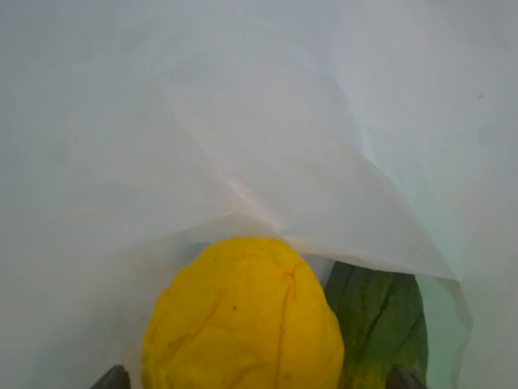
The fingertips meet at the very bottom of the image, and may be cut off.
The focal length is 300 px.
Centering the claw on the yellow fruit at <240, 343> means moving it 0.4 centimeters to the left and 0.7 centimeters up.
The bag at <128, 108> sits 15.2 centimeters from the gripper's fingertips.
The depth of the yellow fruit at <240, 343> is 9.7 centimeters.
